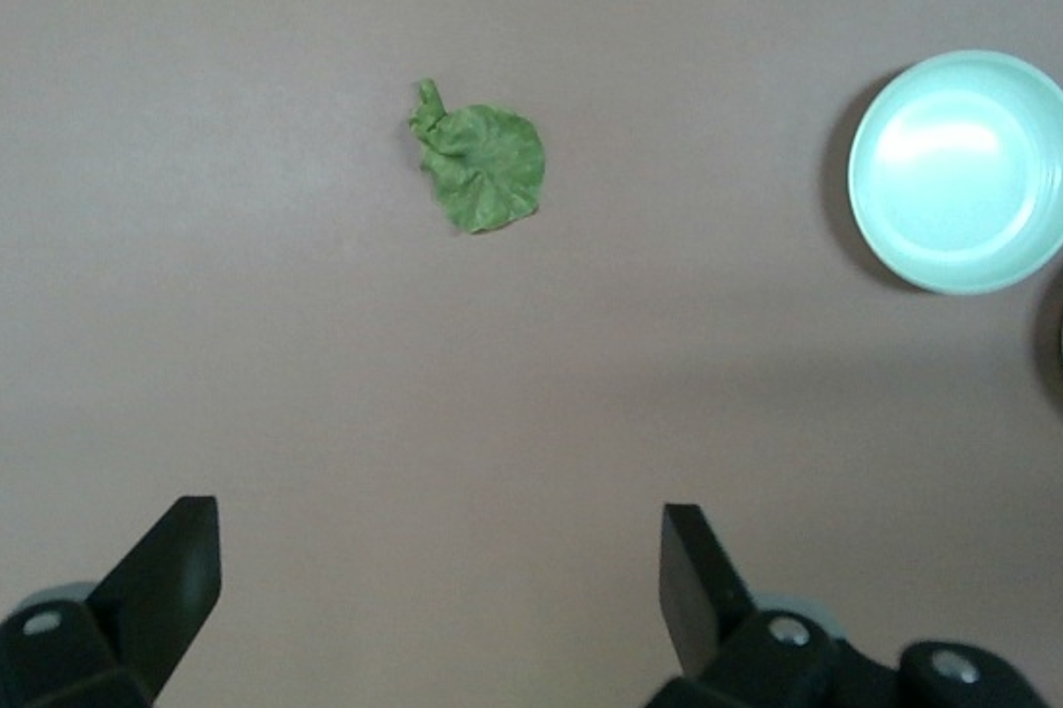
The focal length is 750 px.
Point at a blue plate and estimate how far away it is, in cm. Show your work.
Position in the image: (968, 160)
Edges: (967, 51), (967, 291)
Size in the image = 291 - 51 = 240 px
Physical size ≈ 20.1 cm
Depth = focal length · physical size / size in the image = 750 · 20.1 / 240 = 62.8 cm
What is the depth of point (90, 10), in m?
0.653
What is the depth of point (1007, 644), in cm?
67.4
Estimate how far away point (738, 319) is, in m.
0.660
